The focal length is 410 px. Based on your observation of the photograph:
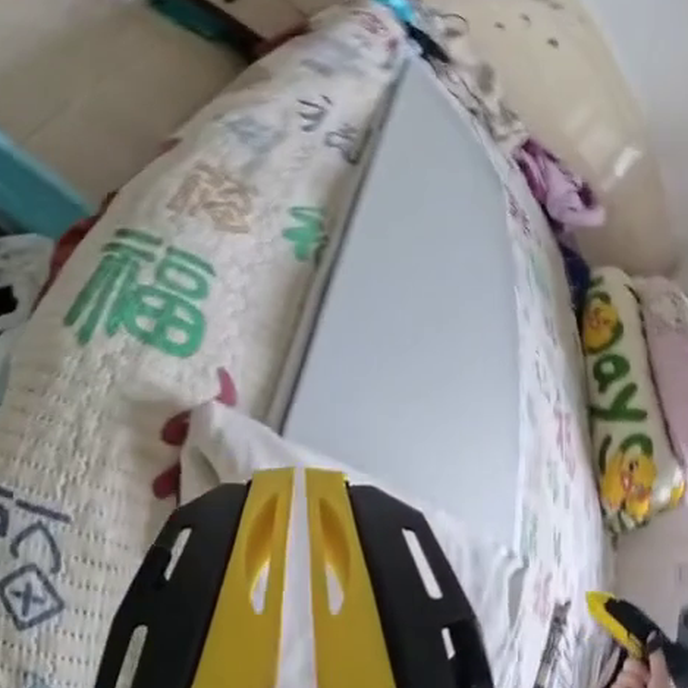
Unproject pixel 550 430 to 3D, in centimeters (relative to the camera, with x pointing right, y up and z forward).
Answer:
(43.0, -15.6, 78.5)

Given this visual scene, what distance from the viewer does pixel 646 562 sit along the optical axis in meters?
1.23

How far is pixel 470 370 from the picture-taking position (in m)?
0.51

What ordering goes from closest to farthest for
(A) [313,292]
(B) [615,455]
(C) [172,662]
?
(C) [172,662]
(A) [313,292]
(B) [615,455]

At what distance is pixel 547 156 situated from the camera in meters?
1.54

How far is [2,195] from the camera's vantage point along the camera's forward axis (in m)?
0.39

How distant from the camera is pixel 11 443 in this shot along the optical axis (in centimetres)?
16.2

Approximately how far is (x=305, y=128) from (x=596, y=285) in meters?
1.46

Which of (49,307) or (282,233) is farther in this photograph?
(282,233)

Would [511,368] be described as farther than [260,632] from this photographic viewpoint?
Yes

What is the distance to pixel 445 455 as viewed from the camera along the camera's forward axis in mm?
404

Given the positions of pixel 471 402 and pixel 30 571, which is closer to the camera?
pixel 30 571

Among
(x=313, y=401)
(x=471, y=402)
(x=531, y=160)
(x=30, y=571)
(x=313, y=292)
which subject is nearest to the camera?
(x=30, y=571)

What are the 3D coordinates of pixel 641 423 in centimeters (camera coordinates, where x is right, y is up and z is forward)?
(93.0, -18.1, 108.9)

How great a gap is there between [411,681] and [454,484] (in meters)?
0.37

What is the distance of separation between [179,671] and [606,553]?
5.461ft

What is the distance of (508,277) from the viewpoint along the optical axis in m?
0.80

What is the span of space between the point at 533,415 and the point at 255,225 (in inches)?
23.93

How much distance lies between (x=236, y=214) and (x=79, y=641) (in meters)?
0.31

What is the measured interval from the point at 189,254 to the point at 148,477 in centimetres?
15.8

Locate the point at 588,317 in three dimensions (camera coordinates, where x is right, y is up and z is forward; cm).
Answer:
(92.0, 14.7, 144.2)

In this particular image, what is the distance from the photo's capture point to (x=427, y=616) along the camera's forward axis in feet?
0.22

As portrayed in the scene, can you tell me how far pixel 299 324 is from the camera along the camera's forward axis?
32.2 cm
